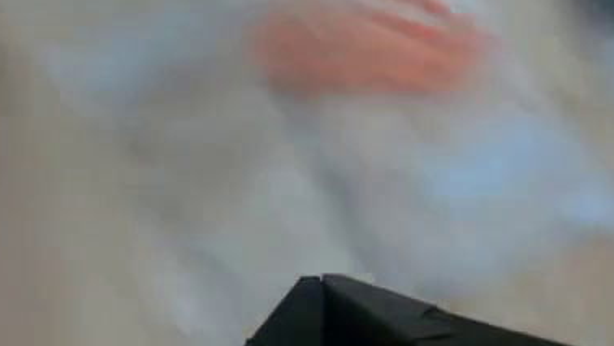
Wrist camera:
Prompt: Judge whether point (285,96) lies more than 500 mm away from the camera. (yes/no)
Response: no

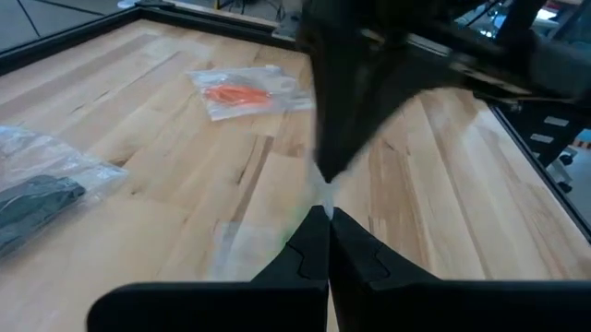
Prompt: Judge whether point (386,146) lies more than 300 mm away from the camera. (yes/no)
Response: yes

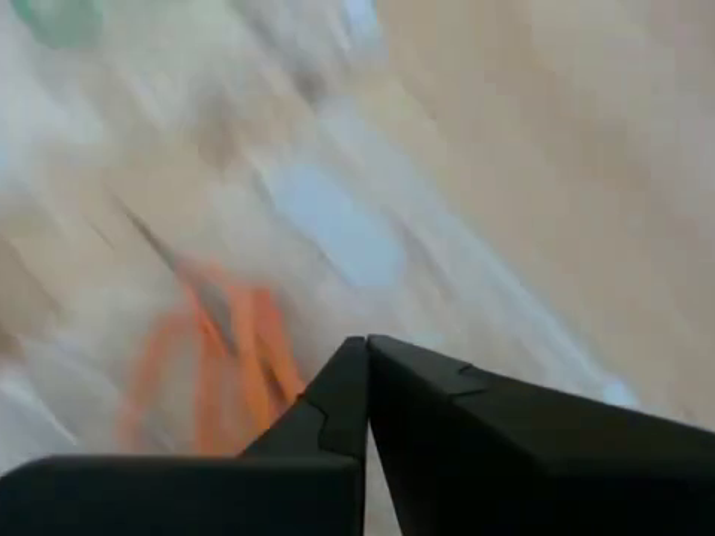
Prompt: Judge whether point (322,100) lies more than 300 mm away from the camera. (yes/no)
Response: no

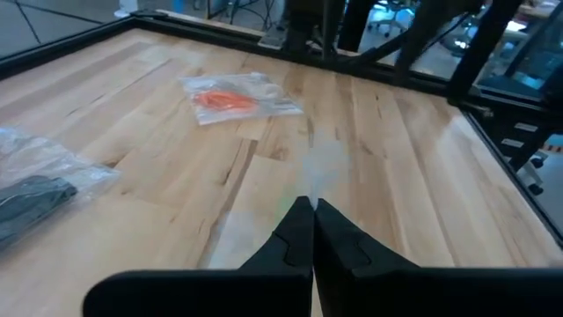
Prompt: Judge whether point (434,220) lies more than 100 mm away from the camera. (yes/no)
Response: yes

